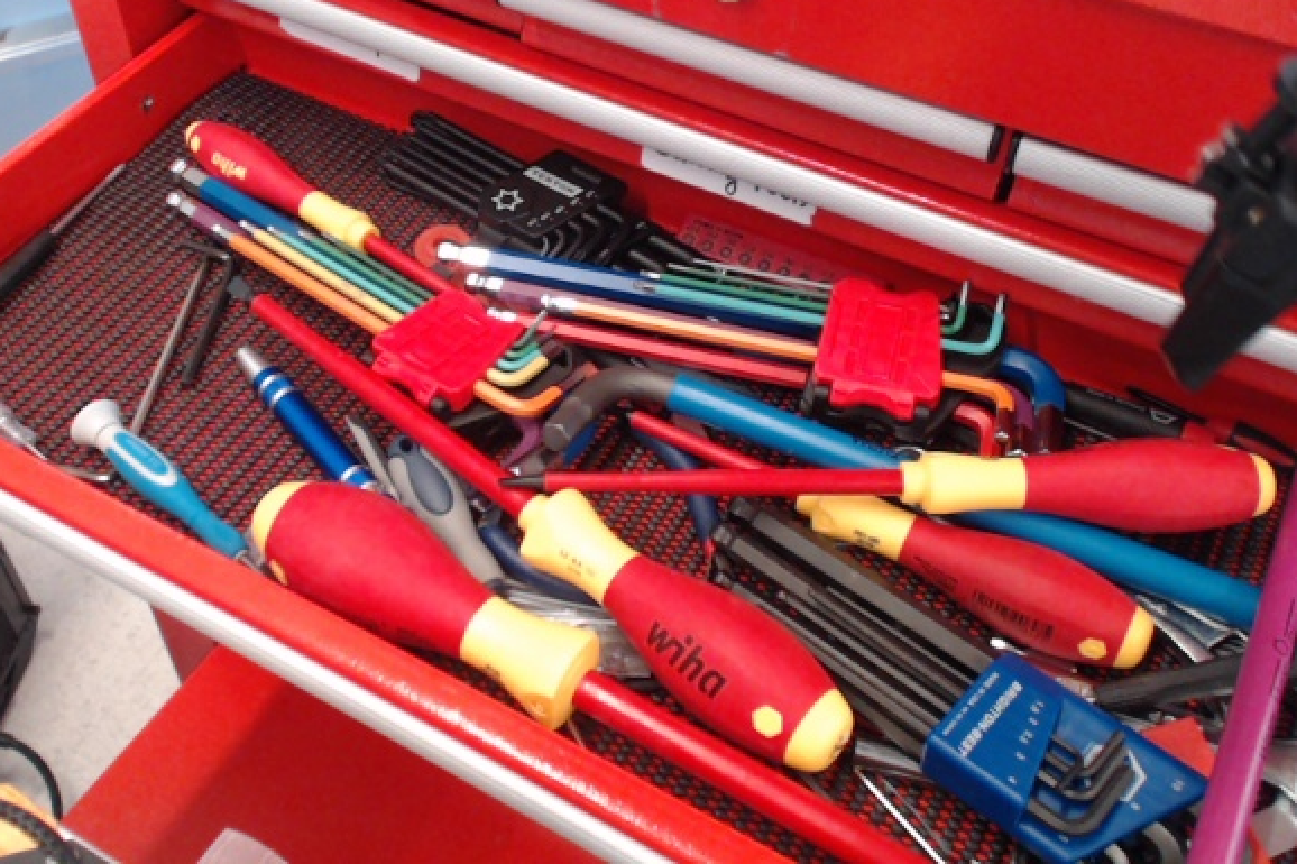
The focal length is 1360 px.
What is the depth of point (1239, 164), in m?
0.25
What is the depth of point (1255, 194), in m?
0.25
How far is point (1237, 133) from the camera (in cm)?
25.5
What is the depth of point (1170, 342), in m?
0.28
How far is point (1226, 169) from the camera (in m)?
0.25
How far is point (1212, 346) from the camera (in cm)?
27.1
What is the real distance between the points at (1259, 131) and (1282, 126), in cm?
0.4
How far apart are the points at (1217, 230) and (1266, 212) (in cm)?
3.5
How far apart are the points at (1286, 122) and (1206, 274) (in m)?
0.03
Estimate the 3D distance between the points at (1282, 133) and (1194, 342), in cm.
4.7
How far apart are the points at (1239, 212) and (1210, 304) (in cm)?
1.9
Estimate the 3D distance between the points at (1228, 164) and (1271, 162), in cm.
0.9
